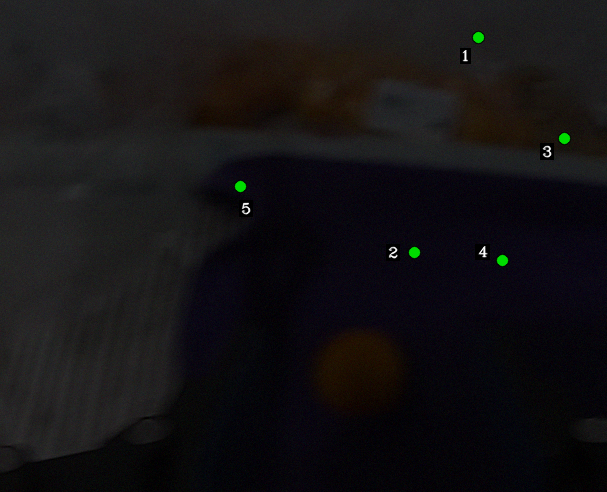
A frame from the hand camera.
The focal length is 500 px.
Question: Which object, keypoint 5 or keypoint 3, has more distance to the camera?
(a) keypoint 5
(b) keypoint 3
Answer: b

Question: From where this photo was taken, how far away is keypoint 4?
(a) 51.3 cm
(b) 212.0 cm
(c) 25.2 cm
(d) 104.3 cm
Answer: c

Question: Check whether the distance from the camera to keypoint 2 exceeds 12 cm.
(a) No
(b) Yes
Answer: b

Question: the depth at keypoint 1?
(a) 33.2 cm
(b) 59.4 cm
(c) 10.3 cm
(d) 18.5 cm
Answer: a

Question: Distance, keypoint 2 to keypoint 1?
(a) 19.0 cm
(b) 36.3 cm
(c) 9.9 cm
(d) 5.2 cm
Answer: a

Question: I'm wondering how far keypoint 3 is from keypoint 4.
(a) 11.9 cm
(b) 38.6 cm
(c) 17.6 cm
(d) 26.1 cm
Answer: a

